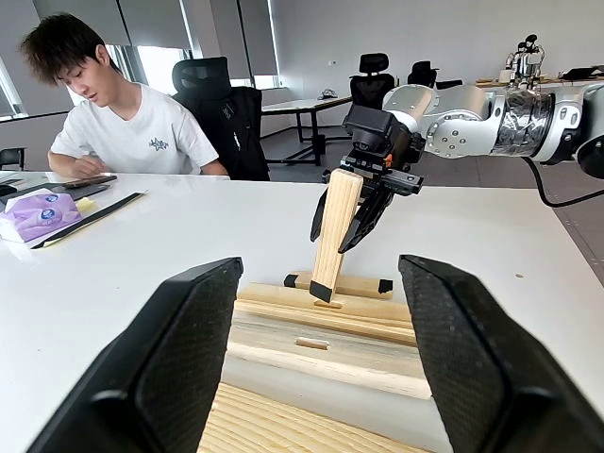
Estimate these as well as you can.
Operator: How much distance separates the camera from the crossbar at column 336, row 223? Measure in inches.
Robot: approximately 9.9 in
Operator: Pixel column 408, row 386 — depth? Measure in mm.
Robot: approximately 219 mm
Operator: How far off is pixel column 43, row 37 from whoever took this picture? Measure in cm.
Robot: approximately 72.2 cm
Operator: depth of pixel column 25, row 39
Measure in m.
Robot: approximately 0.726 m
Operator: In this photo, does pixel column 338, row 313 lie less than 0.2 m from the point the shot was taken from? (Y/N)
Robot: N
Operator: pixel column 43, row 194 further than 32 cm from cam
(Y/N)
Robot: Y
